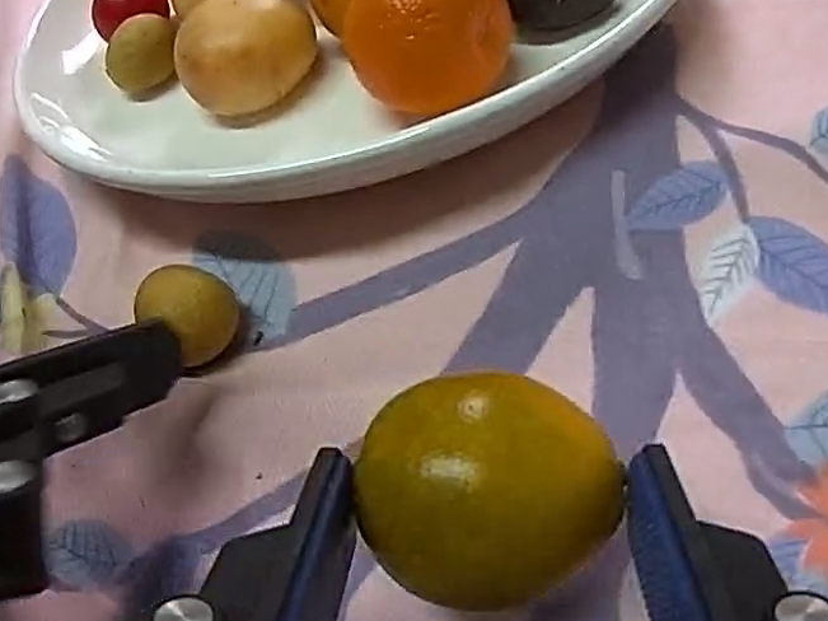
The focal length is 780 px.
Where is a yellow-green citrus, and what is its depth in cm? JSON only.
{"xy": [490, 490], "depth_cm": 10.8}
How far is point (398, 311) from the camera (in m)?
0.190
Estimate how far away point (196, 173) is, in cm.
17.9
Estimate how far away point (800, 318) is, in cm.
16.9
